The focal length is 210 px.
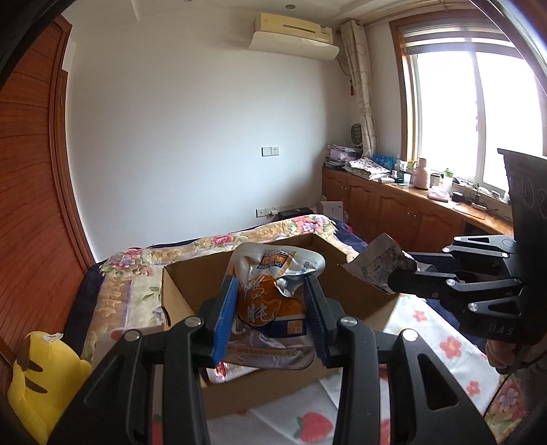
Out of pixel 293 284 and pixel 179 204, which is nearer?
pixel 293 284

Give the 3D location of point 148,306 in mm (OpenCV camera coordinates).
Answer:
(-474, 305, 667)

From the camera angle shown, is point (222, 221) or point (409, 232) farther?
point (222, 221)

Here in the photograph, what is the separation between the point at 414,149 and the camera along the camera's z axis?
1507 mm

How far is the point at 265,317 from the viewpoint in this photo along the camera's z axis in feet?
0.334

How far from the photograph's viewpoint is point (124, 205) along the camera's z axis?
60.59 inches

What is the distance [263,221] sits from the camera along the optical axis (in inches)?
83.64

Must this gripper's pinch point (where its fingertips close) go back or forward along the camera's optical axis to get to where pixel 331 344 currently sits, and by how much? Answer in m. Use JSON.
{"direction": "back", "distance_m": 0.059}

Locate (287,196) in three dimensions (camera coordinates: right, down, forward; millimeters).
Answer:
(153, -316, 2122)

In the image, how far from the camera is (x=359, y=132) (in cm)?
193.4

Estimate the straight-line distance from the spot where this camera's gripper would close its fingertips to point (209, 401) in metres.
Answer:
0.159

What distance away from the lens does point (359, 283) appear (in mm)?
316

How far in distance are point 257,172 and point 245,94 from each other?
751mm

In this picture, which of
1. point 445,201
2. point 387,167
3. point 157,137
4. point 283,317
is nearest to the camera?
point 283,317

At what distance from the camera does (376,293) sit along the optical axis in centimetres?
28.0

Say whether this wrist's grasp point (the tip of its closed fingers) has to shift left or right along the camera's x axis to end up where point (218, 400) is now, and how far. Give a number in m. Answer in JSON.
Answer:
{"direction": "left", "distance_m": 0.055}

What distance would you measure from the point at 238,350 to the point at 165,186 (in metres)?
1.843

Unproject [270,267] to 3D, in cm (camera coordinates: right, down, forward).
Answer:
(-0.1, 2.4, 12.7)

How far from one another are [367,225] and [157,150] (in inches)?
74.96

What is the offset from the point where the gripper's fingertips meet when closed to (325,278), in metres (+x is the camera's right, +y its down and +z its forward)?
(0.106, 0.065, 0.265)

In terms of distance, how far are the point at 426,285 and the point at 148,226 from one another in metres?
2.023

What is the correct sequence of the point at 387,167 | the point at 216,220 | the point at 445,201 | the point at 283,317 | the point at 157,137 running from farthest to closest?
1. the point at 216,220
2. the point at 387,167
3. the point at 157,137
4. the point at 445,201
5. the point at 283,317

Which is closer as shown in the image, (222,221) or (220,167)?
(220,167)

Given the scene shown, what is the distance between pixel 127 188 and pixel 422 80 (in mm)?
2829

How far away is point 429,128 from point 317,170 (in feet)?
4.128

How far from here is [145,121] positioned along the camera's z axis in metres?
1.350

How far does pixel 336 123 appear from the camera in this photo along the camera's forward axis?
1.997 meters
